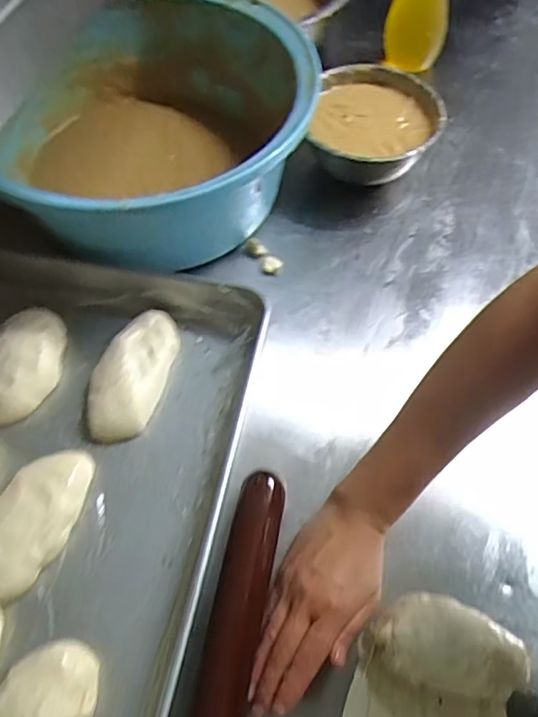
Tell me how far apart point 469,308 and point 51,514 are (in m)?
0.46

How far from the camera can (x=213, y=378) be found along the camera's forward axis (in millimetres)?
535

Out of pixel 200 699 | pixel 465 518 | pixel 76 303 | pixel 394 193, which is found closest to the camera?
pixel 200 699

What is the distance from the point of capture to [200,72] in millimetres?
743

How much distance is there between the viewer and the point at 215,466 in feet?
1.58

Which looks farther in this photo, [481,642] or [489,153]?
[489,153]

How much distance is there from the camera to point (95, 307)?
1.884 feet

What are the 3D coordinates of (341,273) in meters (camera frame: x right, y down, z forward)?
(0.082, -0.092, 0.606)

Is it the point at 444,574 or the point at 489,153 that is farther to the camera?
the point at 489,153

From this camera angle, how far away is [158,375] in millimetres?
528

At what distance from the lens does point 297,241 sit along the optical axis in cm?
64.1

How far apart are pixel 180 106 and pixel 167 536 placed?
0.58 metres

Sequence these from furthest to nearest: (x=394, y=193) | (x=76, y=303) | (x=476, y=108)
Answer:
(x=476, y=108)
(x=394, y=193)
(x=76, y=303)

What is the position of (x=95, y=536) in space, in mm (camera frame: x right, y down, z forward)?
(-150, 154, 449)

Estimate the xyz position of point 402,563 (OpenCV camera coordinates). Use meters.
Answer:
(0.112, 0.172, 0.424)

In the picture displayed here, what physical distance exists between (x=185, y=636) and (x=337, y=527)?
0.16 meters

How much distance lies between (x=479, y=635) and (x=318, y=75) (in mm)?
632

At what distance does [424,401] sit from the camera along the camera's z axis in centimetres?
39.4

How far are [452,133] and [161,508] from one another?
59.4 centimetres

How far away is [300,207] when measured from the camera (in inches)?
27.32

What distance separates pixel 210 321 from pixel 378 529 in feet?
0.90

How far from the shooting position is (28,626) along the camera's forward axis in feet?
1.36

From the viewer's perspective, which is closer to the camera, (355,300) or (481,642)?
(481,642)
